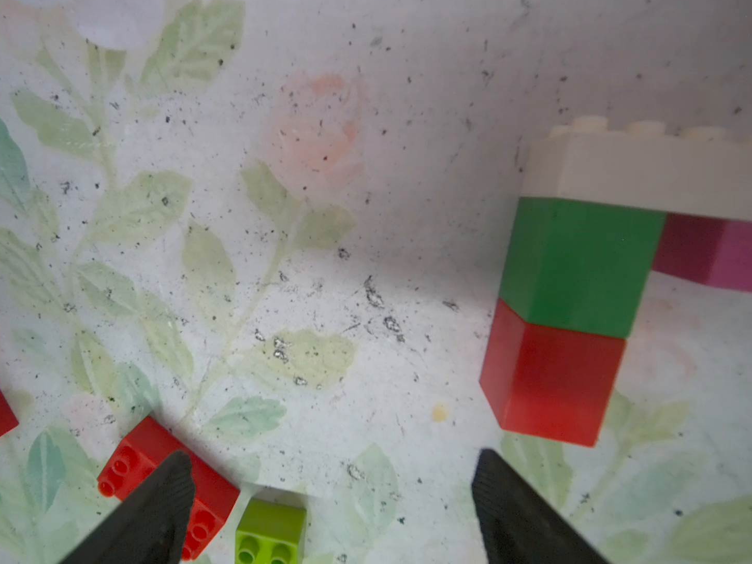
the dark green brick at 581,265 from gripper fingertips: 3.7 inches.
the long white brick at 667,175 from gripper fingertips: 4.8 inches.
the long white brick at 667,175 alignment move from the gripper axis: 3.8 inches right / 2.6 inches up.
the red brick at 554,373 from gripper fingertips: 3.2 inches.
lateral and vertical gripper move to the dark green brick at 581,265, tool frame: 3.1 inches right / 1.5 inches up.
